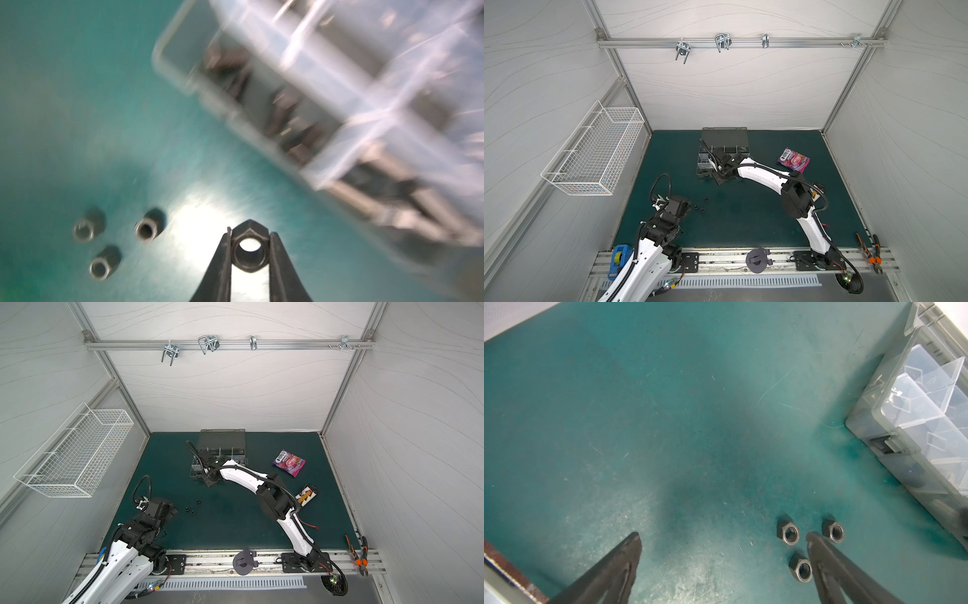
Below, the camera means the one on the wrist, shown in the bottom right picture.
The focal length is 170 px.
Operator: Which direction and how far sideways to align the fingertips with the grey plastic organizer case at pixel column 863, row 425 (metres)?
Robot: 0.183 metres to the right
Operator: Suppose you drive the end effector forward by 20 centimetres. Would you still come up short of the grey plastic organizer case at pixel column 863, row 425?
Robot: no
